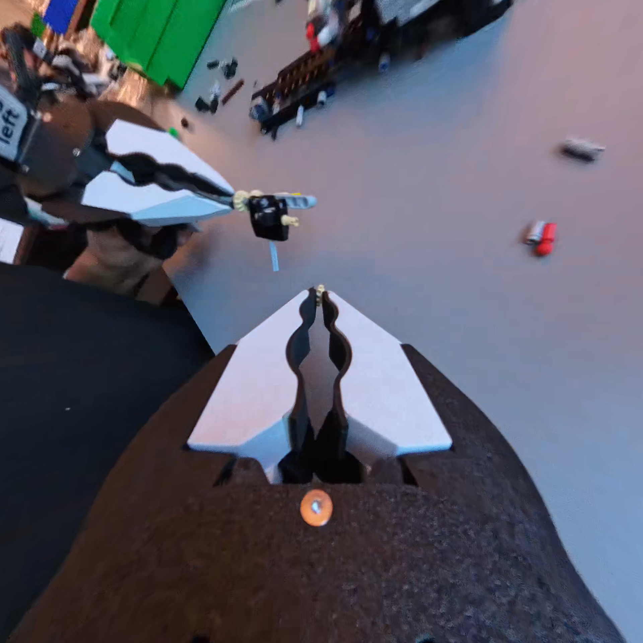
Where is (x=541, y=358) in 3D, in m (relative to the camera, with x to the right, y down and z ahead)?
(0.099, 0.017, 0.122)

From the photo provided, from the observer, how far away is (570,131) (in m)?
0.132

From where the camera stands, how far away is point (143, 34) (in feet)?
1.222

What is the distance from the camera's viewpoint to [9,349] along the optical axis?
180 mm

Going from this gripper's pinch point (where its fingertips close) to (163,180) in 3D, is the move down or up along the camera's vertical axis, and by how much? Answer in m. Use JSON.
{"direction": "up", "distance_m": 0.091}

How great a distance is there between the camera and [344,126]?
219 millimetres

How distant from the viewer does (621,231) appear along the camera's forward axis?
0.115m

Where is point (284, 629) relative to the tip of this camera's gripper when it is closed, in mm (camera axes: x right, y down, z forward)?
(-4, 57, -115)

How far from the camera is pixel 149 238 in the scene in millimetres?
216

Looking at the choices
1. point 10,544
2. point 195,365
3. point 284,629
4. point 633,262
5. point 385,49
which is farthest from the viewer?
point 195,365

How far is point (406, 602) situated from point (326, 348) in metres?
0.150

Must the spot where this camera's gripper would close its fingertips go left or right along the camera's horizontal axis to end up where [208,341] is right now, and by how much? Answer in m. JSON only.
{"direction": "left", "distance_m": 0.111}

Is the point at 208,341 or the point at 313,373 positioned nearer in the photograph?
the point at 313,373

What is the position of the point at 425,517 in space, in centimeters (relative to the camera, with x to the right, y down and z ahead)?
(1.9, 3.5, 4.8)

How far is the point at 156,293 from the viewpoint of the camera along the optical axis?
1.492 feet

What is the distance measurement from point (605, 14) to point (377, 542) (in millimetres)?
245

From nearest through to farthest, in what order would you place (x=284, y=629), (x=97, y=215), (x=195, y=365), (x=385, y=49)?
(x=284, y=629) → (x=97, y=215) → (x=385, y=49) → (x=195, y=365)

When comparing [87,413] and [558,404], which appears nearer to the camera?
[558,404]

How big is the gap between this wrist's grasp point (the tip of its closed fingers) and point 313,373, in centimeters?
6.4

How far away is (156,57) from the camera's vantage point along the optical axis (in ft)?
1.295

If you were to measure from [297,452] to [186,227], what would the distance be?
18.6 cm

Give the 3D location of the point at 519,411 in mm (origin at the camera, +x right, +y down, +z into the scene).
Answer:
(90, 41, 122)

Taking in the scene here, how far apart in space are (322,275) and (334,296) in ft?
0.260

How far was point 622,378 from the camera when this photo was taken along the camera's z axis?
106 millimetres

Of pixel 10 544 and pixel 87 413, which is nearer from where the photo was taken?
pixel 10 544

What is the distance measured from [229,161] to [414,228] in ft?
0.829
